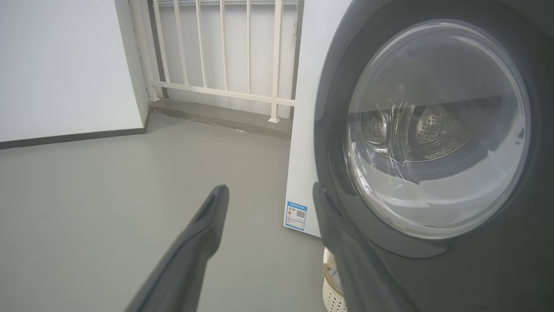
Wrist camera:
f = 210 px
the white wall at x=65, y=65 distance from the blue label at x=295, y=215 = 147 centimetres
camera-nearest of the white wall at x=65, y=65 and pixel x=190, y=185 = pixel x=190, y=185
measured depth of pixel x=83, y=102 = 123 centimetres
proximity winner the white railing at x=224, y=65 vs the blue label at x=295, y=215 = the blue label
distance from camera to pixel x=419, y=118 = 47 centimetres
